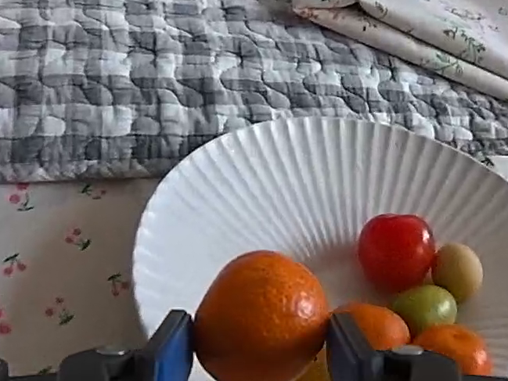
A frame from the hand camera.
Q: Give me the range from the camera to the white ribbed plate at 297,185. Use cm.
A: 29.8 cm
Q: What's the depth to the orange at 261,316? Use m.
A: 0.136 m
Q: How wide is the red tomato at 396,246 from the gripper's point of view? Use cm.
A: 3.7 cm
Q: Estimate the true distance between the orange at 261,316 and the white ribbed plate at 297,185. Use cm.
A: 16.5 cm
